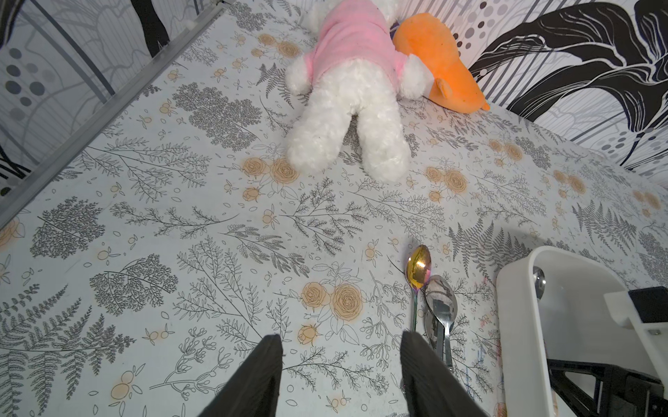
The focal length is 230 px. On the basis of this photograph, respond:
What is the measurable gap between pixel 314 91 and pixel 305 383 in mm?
324

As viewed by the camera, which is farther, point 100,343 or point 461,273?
point 461,273

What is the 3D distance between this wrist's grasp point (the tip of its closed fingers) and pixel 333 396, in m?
0.194

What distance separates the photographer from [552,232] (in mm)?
401

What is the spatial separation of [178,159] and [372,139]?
0.819 ft

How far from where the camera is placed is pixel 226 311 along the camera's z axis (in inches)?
9.70

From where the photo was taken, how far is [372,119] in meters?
0.318

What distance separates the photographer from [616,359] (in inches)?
11.66

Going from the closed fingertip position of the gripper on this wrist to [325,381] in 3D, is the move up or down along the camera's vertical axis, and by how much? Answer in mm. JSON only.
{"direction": "down", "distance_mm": 116}

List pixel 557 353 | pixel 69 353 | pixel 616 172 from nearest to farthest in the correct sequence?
pixel 69 353, pixel 557 353, pixel 616 172

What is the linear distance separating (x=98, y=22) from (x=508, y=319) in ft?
2.086

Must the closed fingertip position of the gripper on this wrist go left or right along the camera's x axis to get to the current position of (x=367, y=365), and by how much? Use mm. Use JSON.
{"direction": "right", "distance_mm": 32}

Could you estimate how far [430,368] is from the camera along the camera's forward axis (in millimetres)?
72

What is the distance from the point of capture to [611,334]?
0.305 meters

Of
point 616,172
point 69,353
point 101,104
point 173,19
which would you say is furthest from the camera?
point 616,172

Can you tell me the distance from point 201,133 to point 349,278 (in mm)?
265

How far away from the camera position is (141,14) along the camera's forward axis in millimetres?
355

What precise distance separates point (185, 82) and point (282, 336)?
35.1 centimetres

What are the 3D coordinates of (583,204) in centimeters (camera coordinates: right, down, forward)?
(46.8, -1.0, 44.7)

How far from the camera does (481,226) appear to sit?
0.369 metres

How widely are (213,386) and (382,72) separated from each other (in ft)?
1.234

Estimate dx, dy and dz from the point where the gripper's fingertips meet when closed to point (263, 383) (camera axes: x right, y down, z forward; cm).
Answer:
(-2.4, 0.1, -2.1)

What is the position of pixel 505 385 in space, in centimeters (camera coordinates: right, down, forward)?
(19.7, 19.5, 27.7)

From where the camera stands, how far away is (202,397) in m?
0.216

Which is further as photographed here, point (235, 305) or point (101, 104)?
point (101, 104)

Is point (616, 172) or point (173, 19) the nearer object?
point (173, 19)

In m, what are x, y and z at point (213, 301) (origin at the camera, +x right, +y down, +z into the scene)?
(-0.131, 0.090, 0.247)
